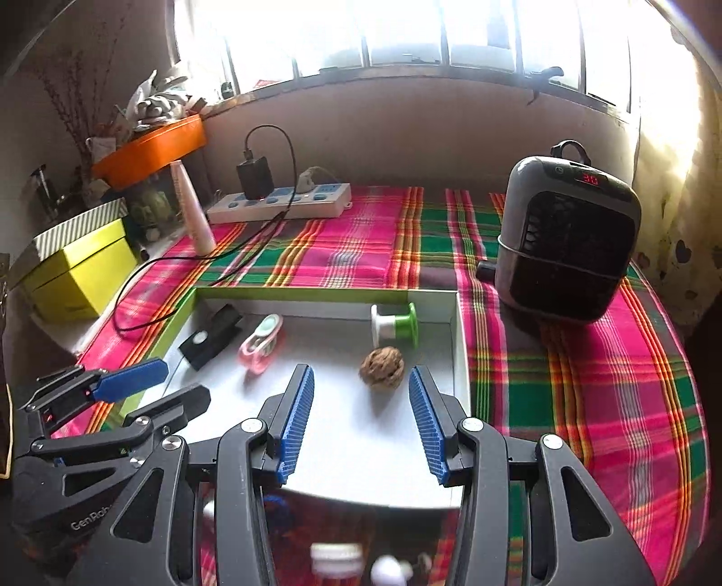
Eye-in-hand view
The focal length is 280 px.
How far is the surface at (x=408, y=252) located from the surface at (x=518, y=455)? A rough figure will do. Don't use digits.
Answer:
Ten inches.
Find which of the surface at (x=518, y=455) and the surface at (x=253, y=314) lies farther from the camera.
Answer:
The surface at (x=253, y=314).
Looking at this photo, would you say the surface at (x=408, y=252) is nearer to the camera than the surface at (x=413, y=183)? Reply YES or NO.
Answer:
YES.
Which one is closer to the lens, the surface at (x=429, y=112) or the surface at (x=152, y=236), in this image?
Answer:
The surface at (x=429, y=112).
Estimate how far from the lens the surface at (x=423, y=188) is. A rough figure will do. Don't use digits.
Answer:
Seventeen inches.
